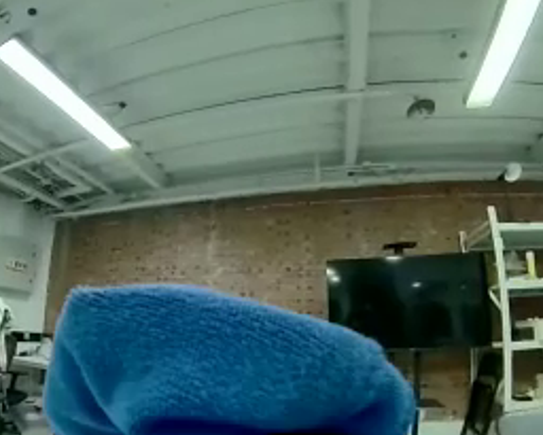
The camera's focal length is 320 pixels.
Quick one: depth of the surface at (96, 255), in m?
Approx. 3.36 metres
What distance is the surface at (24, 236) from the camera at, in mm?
Approx. 3196 millimetres
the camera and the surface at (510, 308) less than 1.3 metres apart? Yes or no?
No
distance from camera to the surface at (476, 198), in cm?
Approx. 302 centimetres
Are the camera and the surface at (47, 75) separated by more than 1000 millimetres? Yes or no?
Yes
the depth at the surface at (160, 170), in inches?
Approx. 135 inches
